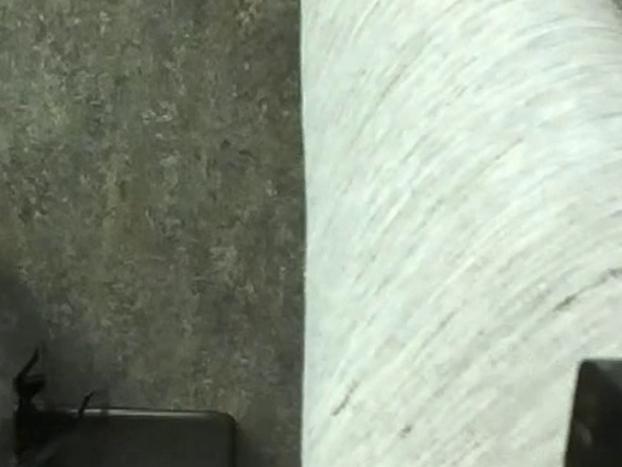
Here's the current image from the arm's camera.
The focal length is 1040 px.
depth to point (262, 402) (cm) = 185
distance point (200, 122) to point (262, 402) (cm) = 57
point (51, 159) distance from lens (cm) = 157
